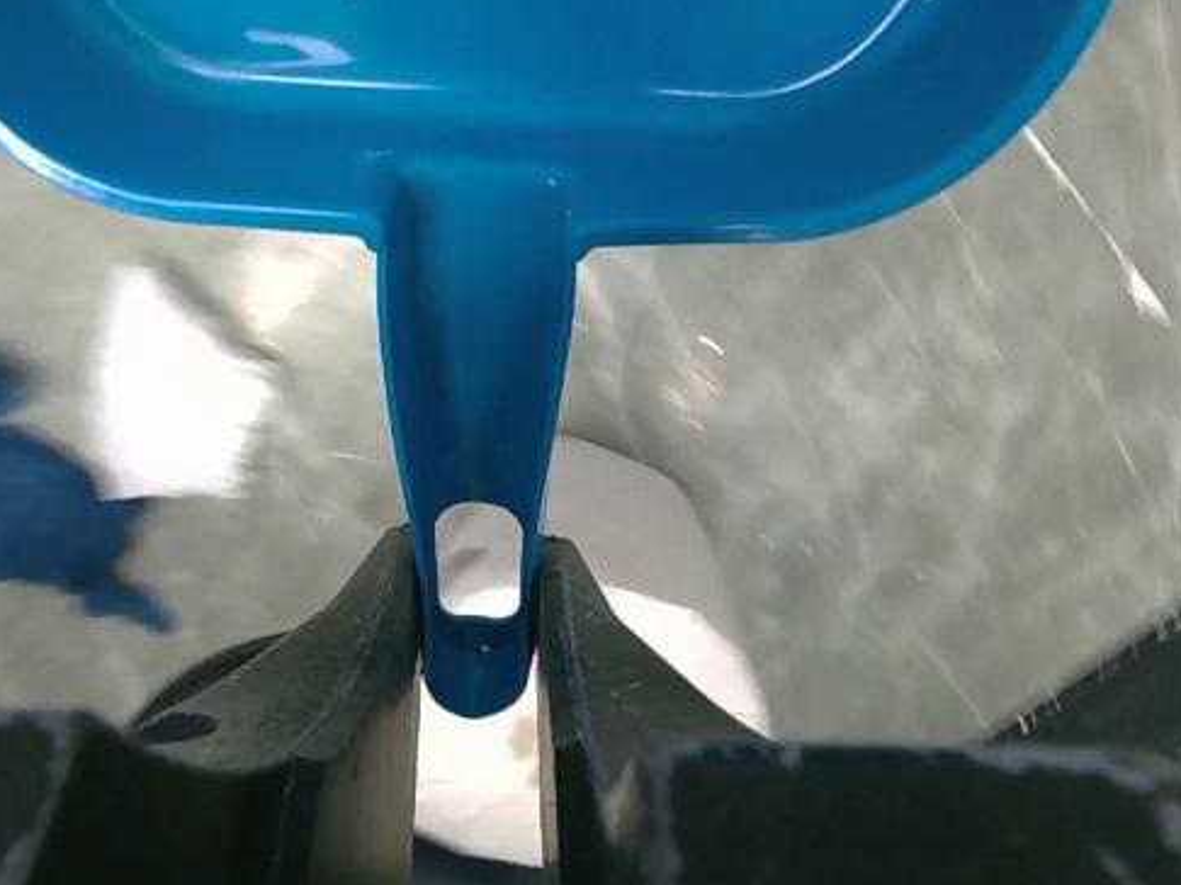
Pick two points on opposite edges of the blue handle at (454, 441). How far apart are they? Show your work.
Real size ≈ 1.9 cm
Endpoints: (394, 441), (552, 441)
Size in pixels = 552 − 394 = 158 px
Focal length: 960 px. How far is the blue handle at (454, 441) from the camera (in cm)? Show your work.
Distance = focal length × real size ÷ size in pixels = 960 × 1.9 ÷ 158 = 11.5 cm
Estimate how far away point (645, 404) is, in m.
0.352
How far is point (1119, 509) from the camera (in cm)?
35.8
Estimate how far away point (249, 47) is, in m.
0.118
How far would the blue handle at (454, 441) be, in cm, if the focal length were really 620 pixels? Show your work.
Distance = focal length × real size ÷ size in pixels = 620 × 1.9 ÷ 158 = 7.5 cm
